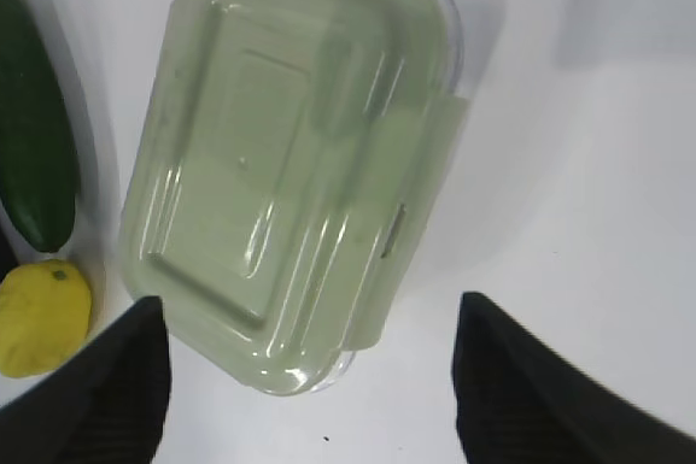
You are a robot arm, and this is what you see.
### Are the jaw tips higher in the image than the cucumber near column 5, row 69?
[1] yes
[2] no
[2] no

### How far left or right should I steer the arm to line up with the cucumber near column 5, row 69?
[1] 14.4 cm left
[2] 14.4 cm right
[1] 14.4 cm left

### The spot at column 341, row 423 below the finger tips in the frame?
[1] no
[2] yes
[2] yes

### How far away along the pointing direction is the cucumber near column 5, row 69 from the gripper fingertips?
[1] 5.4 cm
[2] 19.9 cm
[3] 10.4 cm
[2] 19.9 cm

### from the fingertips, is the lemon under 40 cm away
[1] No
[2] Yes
[2] Yes

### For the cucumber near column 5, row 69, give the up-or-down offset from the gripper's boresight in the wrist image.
1.6 cm up

